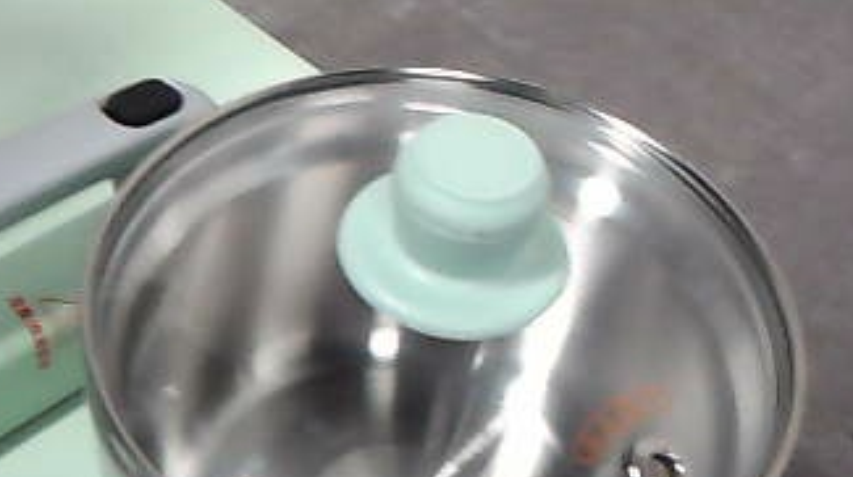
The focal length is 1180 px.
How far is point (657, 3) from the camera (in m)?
0.604
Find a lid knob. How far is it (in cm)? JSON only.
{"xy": [450, 242], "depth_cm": 22.9}
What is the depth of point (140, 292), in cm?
27.6
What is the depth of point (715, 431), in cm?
25.2
